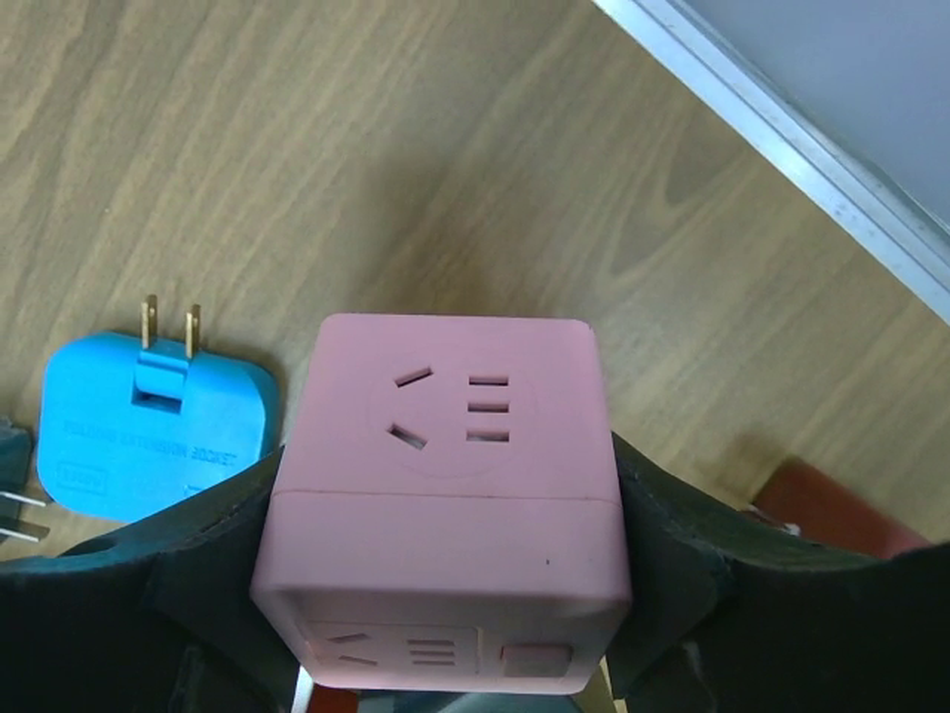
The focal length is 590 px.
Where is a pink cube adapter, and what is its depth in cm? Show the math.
Position in the image: (443, 545)
Endpoints: (271, 498), (621, 508)
Size in the image = sqrt((621 - 271)^2 + (508 - 498)^2) = 350 px
True size: about 5.9 cm
Depth = focal length * true size / size in the image = 590 * 5.9 / 350 = 9.9 cm
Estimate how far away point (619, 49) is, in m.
0.175
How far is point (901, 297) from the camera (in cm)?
20.0
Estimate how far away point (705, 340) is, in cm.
19.7
